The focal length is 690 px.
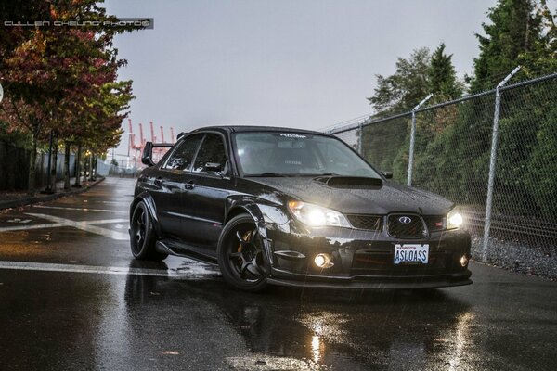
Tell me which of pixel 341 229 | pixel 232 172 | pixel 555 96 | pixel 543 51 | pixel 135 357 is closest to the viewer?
pixel 135 357

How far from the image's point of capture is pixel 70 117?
24922 millimetres

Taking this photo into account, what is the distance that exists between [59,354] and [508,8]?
146 feet

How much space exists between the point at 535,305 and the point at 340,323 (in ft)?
7.77

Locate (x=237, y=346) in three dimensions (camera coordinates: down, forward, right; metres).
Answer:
(1.01, 4.34, -0.26)

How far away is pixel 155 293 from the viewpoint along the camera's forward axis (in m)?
6.12

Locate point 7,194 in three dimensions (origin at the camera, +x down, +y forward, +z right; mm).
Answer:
(274, 21594, -8413)

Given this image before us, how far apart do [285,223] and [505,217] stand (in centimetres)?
799

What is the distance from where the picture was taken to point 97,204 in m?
20.7

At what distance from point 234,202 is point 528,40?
38715mm

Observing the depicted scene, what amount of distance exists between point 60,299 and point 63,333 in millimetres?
1201

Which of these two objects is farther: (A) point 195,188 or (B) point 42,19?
(B) point 42,19

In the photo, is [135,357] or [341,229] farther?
[341,229]

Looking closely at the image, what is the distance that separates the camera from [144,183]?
28.2ft

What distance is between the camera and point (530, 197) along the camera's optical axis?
56.3 feet

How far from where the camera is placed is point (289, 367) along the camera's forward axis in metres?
3.88

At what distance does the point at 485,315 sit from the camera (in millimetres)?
5793

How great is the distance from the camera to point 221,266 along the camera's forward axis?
21.3 feet

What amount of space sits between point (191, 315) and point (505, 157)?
13.8 meters

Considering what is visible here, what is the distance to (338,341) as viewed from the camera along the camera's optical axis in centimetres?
456

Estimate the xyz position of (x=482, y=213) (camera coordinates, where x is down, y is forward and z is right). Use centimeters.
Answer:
(55, 1352, 397)

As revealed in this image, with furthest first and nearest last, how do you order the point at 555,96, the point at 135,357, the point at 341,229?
1. the point at 555,96
2. the point at 341,229
3. the point at 135,357

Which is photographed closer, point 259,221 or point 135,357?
point 135,357
